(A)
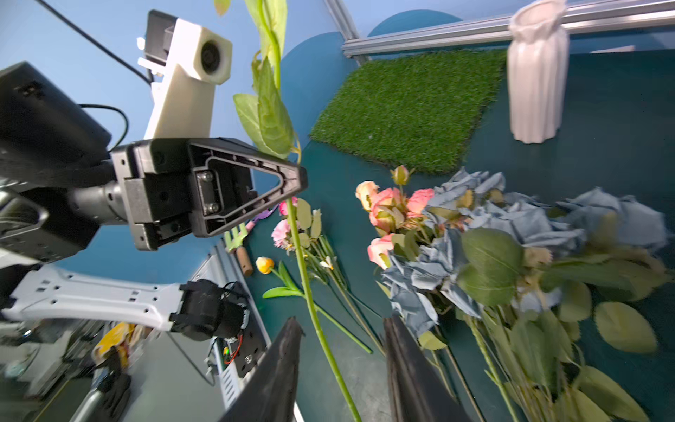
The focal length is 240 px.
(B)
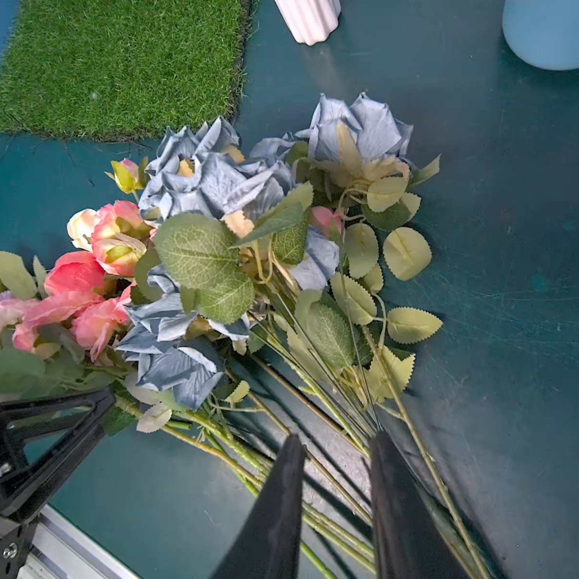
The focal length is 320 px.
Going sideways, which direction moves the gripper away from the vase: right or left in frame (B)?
left
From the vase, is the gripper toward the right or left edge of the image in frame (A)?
left
